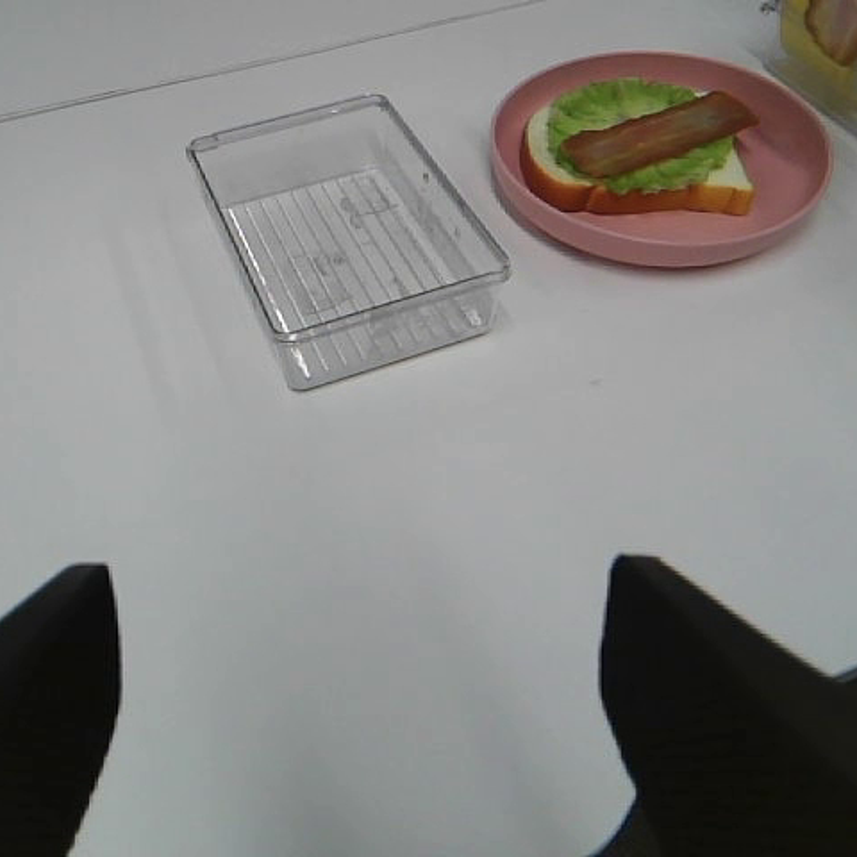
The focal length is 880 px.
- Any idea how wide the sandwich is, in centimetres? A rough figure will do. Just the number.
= 13
